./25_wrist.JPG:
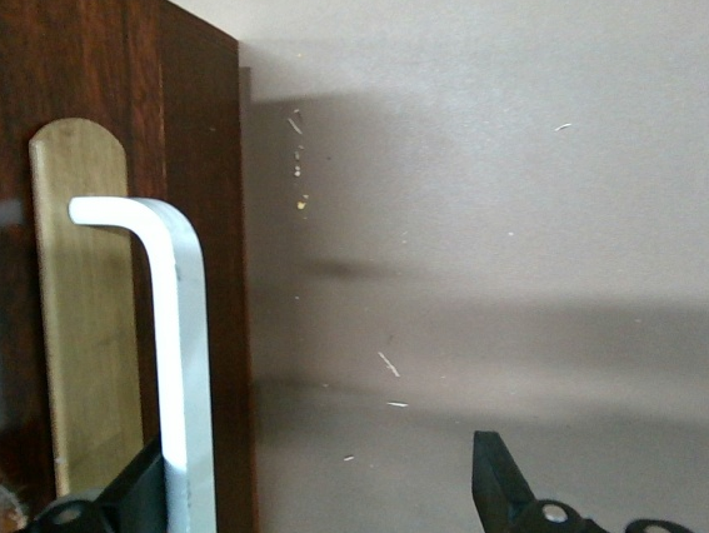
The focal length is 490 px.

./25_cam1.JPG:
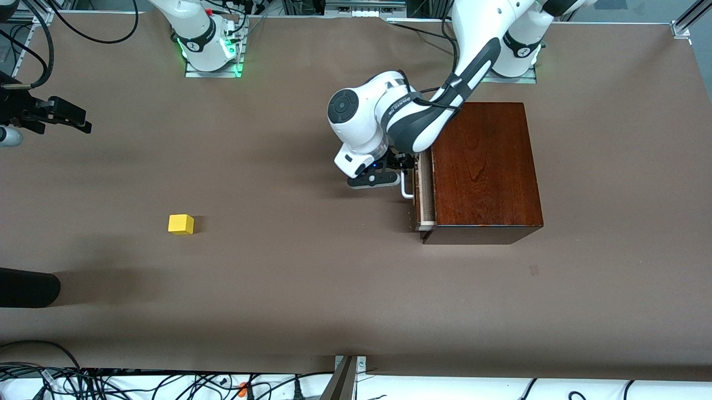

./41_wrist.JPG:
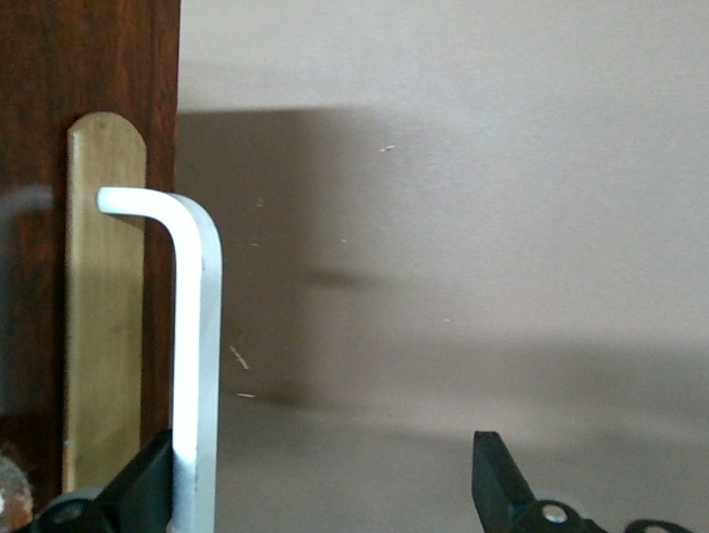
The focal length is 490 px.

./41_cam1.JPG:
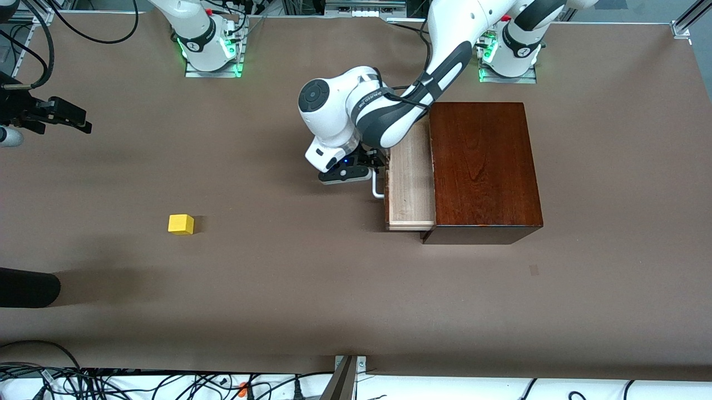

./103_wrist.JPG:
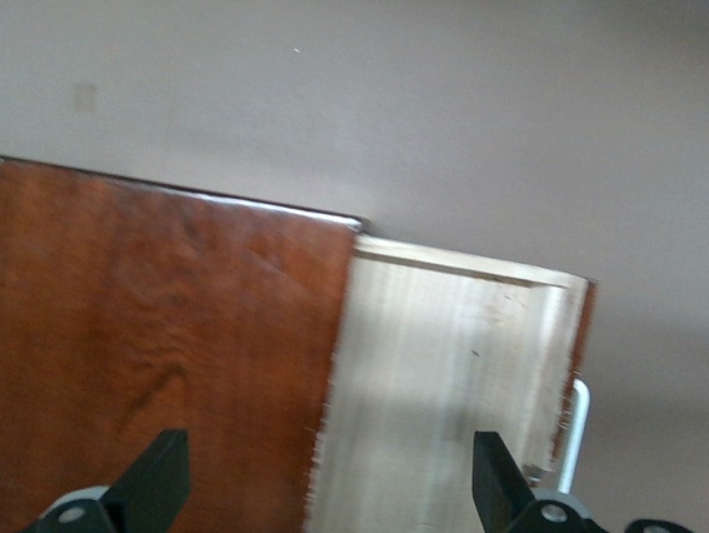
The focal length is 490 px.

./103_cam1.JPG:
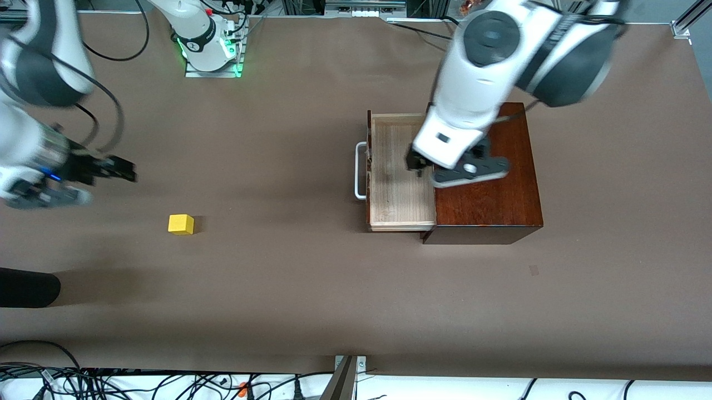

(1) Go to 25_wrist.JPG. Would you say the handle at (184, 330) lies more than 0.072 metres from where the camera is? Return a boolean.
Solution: True
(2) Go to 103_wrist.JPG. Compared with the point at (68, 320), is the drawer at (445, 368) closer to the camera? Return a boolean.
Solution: False
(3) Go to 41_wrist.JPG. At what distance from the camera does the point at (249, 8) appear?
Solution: It's about 0.276 metres away.
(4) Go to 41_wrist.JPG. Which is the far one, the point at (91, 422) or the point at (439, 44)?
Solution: I think the point at (439, 44).
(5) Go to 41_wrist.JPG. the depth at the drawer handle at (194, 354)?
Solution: Around 0.132 metres.
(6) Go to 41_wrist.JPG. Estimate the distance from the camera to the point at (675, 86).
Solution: Somewhere near 0.223 metres.
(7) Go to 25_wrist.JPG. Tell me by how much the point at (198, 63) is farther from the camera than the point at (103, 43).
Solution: Just about 0.083 metres.
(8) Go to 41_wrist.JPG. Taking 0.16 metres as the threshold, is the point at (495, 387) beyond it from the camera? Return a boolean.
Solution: True
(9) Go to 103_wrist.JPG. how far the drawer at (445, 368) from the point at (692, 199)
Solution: I'd say 0.328 metres.
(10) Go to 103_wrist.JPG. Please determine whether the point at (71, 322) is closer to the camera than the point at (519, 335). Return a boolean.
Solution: True
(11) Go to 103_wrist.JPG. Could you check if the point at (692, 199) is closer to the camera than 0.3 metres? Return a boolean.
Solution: False
